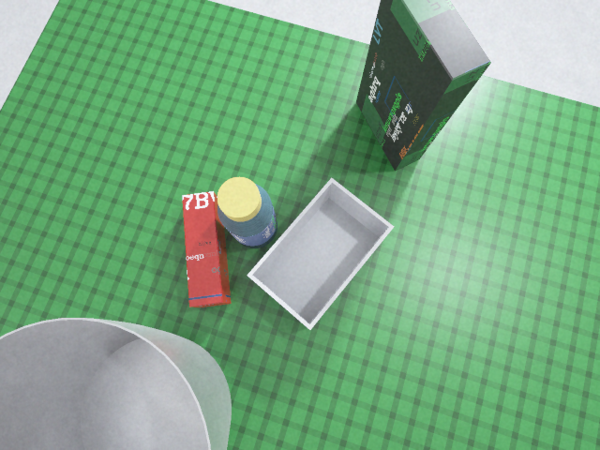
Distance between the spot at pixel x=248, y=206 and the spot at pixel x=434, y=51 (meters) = 0.154 meters
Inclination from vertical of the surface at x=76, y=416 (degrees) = 11°
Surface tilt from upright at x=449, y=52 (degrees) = 90°
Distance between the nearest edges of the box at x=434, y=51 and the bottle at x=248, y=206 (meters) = 0.123 meters
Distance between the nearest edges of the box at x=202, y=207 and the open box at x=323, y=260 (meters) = 0.023 meters
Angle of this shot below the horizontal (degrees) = 77°
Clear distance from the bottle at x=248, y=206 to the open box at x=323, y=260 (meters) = 0.012 meters
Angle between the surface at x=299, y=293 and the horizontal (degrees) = 0°
